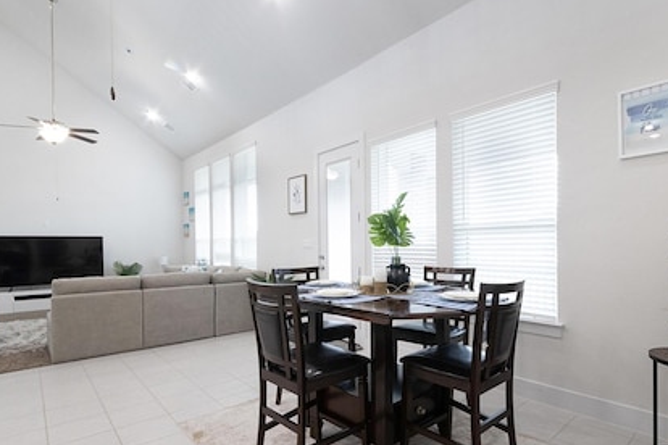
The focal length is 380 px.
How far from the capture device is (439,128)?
345cm

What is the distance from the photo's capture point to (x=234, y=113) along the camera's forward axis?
627cm

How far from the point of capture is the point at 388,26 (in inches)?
149

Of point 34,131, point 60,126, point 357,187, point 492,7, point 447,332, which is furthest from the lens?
point 34,131

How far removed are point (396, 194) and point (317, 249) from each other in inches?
57.8

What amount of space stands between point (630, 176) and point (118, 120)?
8.84 meters

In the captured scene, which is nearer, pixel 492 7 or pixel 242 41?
pixel 492 7

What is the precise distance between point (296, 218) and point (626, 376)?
4.06 metres

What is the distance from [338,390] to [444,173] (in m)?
2.16

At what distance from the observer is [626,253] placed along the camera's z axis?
7.40 feet

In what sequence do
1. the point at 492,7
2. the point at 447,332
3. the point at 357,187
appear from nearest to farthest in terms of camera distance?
1. the point at 447,332
2. the point at 492,7
3. the point at 357,187

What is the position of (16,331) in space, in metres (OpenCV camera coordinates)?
(-4.33, 1.54, 5.34)

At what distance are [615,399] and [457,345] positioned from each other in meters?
1.23

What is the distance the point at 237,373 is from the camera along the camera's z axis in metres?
3.50

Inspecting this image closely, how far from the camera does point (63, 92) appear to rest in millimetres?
7671

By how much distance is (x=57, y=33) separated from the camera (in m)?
6.53

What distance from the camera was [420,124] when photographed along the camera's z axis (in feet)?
11.9

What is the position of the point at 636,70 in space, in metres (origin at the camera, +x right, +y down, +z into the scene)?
(1.89, -0.93, 2.30)

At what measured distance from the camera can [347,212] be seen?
4509 millimetres

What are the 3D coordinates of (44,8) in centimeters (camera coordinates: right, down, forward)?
(-422, -310, 610)

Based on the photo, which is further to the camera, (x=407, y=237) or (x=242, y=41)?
(x=242, y=41)

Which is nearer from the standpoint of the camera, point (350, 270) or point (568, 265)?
point (568, 265)

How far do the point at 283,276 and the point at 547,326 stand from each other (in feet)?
7.13
